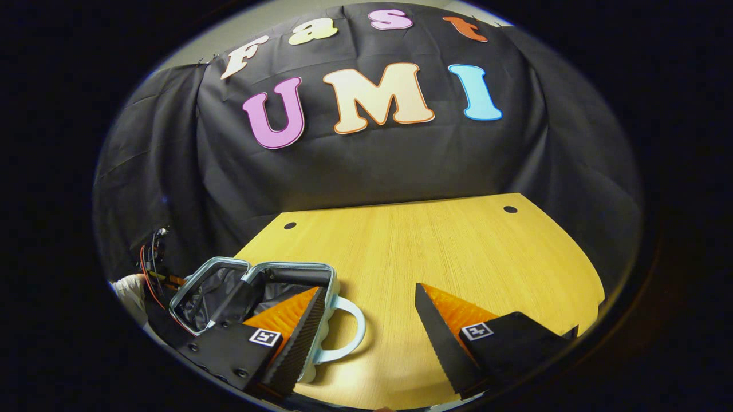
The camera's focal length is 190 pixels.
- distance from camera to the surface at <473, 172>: 63.8 centimetres.
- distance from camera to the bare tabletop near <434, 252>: 45.6 centimetres.
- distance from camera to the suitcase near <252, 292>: 35.2 centimetres.
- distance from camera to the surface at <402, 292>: 35.7 centimetres.
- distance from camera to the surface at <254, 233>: 83.7 centimetres.
